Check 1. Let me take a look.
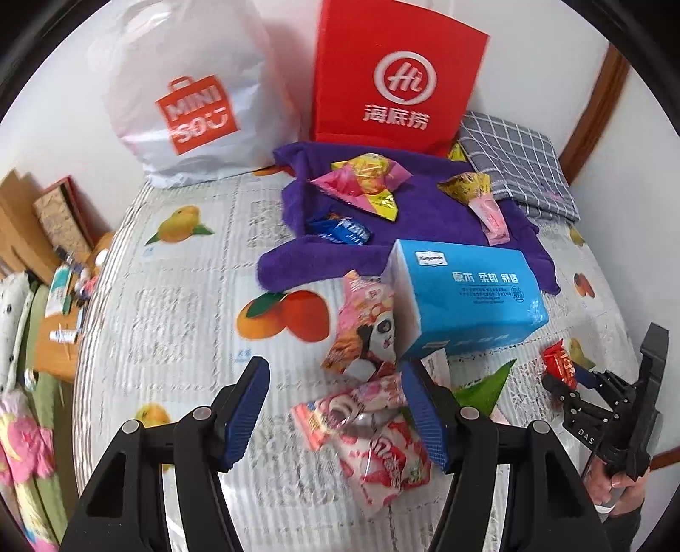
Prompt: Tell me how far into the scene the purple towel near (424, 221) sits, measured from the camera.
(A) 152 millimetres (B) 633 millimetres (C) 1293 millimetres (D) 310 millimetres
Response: D

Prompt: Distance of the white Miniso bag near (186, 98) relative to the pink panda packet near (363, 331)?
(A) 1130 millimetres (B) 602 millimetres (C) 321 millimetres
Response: C

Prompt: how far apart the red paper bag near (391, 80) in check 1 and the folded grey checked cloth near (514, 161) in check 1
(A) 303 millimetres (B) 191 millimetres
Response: A

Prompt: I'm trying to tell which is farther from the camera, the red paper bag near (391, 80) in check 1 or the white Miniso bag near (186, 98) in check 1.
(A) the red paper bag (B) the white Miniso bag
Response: A

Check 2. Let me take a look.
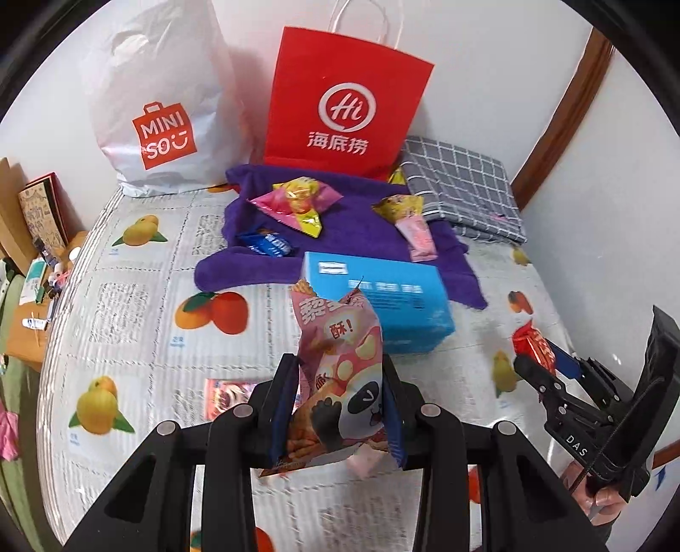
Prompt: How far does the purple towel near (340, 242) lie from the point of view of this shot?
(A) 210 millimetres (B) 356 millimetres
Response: B

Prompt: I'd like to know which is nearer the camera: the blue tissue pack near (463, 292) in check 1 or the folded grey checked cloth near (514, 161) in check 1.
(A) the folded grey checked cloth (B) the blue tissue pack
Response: B

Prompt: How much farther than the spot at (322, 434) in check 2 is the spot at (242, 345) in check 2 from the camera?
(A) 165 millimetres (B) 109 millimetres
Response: A

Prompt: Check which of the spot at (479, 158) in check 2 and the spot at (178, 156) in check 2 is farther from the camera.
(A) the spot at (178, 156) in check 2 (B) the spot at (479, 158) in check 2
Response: B

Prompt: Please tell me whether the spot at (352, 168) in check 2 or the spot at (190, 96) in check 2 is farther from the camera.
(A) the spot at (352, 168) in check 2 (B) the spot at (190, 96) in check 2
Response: A

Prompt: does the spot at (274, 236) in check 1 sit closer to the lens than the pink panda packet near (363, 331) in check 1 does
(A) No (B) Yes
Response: A

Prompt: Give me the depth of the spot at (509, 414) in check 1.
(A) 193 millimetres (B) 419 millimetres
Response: A

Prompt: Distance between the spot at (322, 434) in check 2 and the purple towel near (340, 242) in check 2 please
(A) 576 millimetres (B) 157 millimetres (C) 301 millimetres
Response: C

